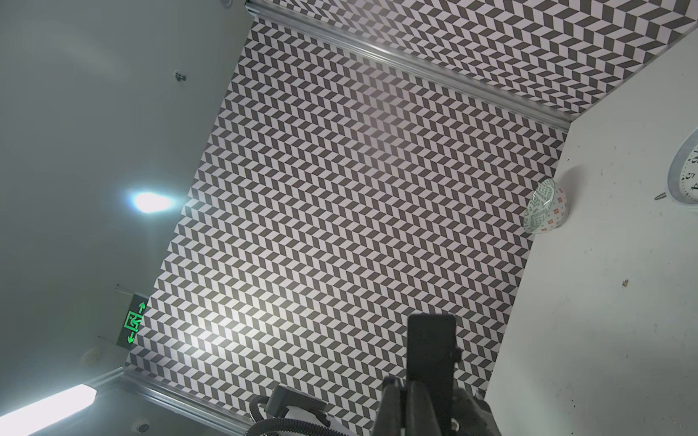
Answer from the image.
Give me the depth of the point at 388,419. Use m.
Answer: Maybe 0.069 meters.
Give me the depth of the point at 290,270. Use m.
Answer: Maybe 0.751 meters.
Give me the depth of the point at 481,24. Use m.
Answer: Maybe 0.559 meters.
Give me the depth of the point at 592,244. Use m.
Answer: Maybe 0.406 meters.
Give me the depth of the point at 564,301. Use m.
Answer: Maybe 0.427 meters.
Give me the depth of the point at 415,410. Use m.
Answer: Maybe 0.071 meters.
